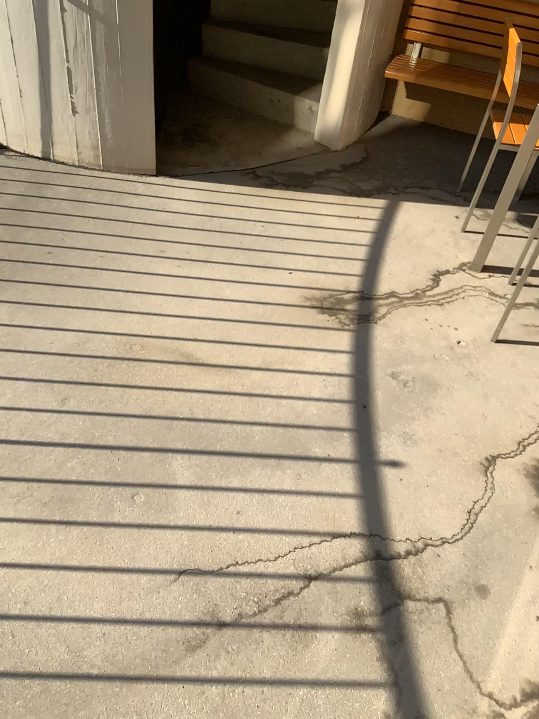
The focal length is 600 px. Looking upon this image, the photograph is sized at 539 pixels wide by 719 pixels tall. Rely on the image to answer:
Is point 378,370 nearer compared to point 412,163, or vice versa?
point 378,370

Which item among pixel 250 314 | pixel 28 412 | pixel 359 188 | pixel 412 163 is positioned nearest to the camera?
pixel 28 412

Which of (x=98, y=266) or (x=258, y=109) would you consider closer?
(x=98, y=266)

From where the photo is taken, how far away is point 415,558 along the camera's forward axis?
163 cm

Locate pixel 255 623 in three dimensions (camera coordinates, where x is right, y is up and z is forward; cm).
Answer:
(-4, -64, 145)

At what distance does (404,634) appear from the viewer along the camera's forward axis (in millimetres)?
1474

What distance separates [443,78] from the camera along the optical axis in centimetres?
347

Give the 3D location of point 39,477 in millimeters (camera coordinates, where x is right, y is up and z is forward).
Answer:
(-646, -335, 1679)

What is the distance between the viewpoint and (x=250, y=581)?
153cm

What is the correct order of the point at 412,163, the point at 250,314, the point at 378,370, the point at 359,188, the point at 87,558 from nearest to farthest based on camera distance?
1. the point at 87,558
2. the point at 378,370
3. the point at 250,314
4. the point at 359,188
5. the point at 412,163

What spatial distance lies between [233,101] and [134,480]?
9.35 feet

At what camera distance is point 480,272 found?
2703mm

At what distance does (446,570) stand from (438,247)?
167 cm

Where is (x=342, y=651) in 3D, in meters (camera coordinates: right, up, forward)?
(0.17, -0.70, 1.43)

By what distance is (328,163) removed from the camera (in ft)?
11.1

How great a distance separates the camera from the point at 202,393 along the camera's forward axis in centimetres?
199

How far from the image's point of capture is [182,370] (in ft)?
6.73

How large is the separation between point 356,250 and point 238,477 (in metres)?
1.38

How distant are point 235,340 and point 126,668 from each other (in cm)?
116

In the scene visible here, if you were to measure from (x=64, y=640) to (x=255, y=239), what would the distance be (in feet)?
6.00

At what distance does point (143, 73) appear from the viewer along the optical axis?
106 inches

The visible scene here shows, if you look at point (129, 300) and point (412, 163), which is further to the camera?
point (412, 163)

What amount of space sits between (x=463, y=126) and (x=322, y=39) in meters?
1.04
